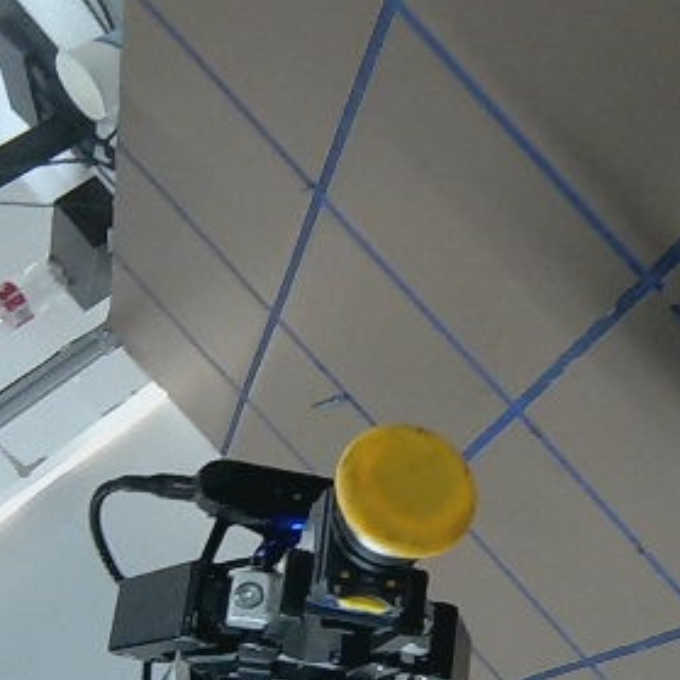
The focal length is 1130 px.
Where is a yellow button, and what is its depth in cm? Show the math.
Location: (405, 483)
Opposite edges: (374, 428), (437, 555)
Span in the image = sqrt((437 - 374)**2 + (555 - 428)**2) = 142 px
True span ~ 4.0 cm
Depth = focal length * true span / span in the image = 1130 * 4.0 / 142 = 31.8 cm
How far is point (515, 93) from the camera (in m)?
0.68
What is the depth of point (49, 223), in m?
1.57
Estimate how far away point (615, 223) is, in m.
0.69
